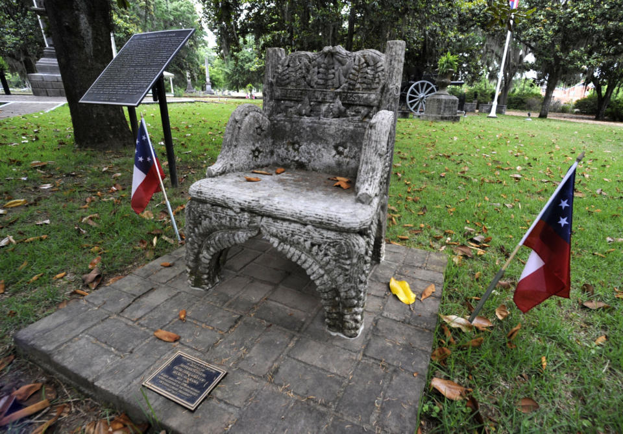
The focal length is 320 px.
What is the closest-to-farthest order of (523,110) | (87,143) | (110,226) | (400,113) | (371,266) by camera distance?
(371,266) < (110,226) < (87,143) < (400,113) < (523,110)

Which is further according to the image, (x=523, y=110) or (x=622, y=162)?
(x=523, y=110)

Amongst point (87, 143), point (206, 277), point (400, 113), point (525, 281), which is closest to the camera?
point (525, 281)

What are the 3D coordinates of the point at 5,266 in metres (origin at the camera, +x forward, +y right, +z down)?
(2.26, -2.16, 0.35)

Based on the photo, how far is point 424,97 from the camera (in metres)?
12.3

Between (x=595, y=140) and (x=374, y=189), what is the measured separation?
9.56 m

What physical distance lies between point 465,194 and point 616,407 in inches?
111

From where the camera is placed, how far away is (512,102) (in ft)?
76.9

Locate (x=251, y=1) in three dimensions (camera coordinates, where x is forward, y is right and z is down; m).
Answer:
(6.13, -1.15, -4.12)

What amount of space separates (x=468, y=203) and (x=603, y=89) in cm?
2647

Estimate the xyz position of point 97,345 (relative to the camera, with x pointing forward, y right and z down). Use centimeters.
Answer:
(167, -112, 67)

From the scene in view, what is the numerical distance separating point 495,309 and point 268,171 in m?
1.80

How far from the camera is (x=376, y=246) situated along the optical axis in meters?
2.48

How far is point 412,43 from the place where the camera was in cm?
877

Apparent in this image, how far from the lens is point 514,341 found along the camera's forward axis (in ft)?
5.90

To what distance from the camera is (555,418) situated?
1411 mm

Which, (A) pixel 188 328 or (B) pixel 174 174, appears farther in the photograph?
(B) pixel 174 174

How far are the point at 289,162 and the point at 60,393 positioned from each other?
1.93 meters

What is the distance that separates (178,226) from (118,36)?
22654 mm

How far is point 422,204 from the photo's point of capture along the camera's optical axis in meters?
3.74

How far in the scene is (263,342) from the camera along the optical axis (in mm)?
1724

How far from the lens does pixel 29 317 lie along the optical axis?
6.16 feet

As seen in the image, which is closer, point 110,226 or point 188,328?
point 188,328
